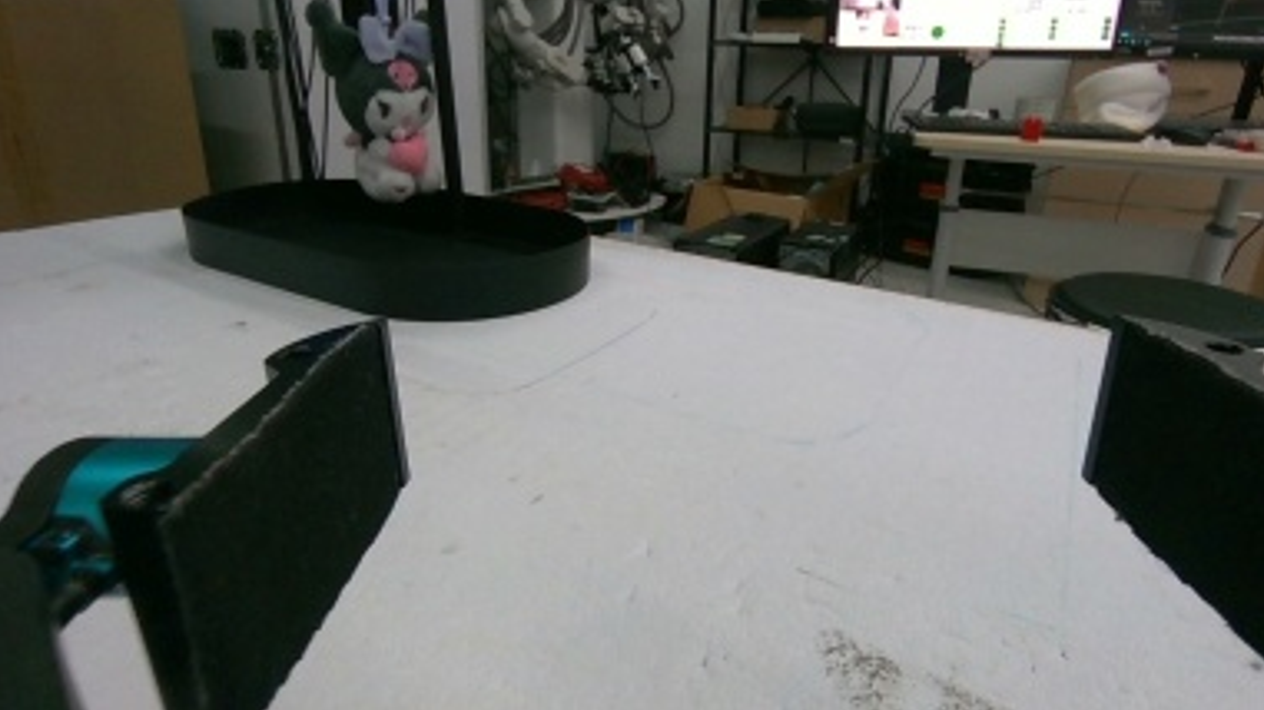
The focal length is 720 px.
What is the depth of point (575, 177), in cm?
301.3
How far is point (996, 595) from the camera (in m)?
0.192
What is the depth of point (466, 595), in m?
0.187
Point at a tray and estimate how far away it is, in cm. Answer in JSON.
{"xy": [356, 267], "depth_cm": 37.0}
